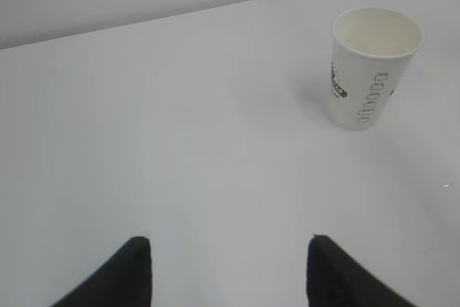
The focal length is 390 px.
Query: To get the cup out of the picture by the longest sideways route, do I slide it left or right?
Result: left
Query: If this image were projected onto a see-through screen, is the cup on the right or left for viewers on the projector's side?
Result: right
